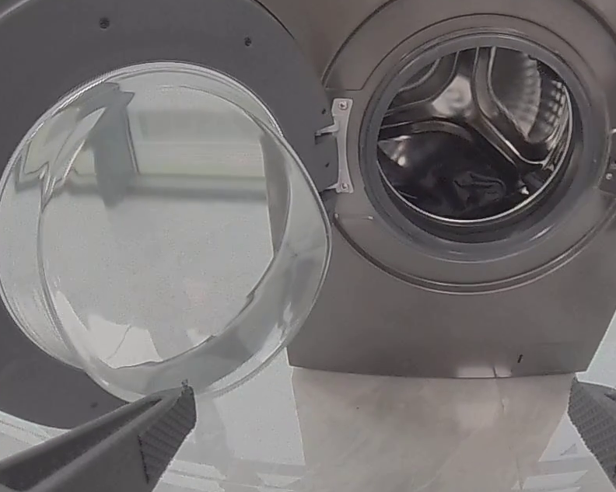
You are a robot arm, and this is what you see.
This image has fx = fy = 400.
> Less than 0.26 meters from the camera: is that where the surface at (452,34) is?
no
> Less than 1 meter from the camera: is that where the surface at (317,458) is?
yes
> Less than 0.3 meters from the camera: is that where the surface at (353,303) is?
no
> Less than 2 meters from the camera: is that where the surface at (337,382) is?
yes
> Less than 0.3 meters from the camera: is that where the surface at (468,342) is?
no
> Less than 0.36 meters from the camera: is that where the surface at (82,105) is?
yes
